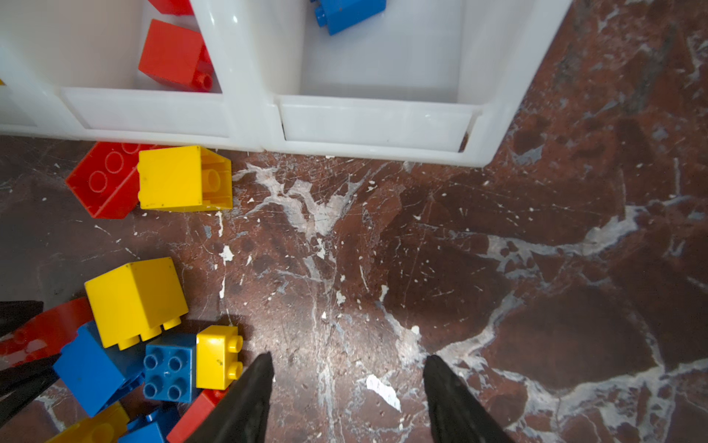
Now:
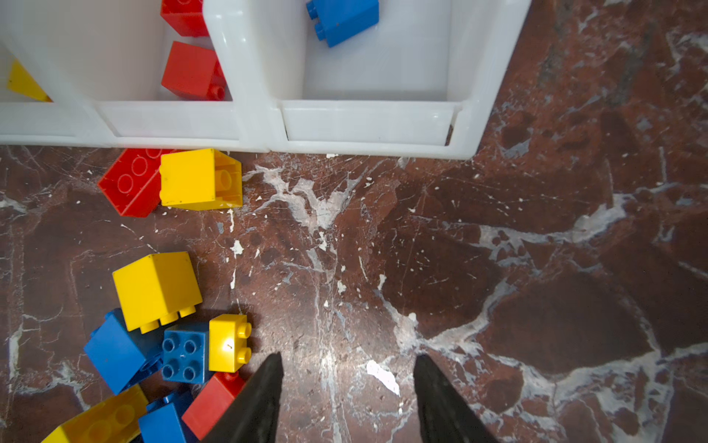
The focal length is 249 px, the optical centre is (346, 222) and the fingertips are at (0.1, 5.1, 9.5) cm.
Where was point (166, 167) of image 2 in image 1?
[145, 165]
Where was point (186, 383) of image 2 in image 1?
[171, 402]
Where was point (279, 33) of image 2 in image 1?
[276, 16]
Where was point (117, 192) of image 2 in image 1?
[88, 191]
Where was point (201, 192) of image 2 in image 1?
[186, 195]
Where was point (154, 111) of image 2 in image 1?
[130, 101]
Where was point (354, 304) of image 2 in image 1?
[354, 316]
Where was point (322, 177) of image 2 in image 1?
[320, 179]
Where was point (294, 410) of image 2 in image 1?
[288, 426]
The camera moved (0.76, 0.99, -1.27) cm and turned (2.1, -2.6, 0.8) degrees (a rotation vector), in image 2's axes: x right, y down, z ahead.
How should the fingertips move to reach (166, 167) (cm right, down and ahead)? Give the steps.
Same point in image 1: (145, 165)
Lens distortion: small, but non-square pixels can throw off triangulation
Depth by eye: about 16.3 cm
Right of the camera: about -11.8 cm
Down from the camera: about -3.3 cm
From the fingertips = (right, down, depth) - fingertips = (-11.8, -3.3, 16.3) - (0.1, 5.1, 9.5) = (-11.9, -8.4, 6.8) cm
Would closing now pinch that exact spot? no
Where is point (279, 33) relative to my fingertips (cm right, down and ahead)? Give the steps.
Same point in image 1: (276, 16)
Lens distortion: small
Corrected for the turn = (276, 16) rotated by (-2.1, 2.6, -0.8) degrees = (287, 34)
Shift in x = 287 - 279 = 8 px, too small to triangulate
Depth by eye: about 13.8 cm
Right of the camera: about -3.7 cm
Down from the camera: about -9.8 cm
From the fingertips = (right, down, depth) - fingertips = (-3.7, -9.8, 13.8) - (0.1, 5.1, 9.5) = (-3.8, -14.9, 4.3) cm
Would closing now pinch that exact spot? no
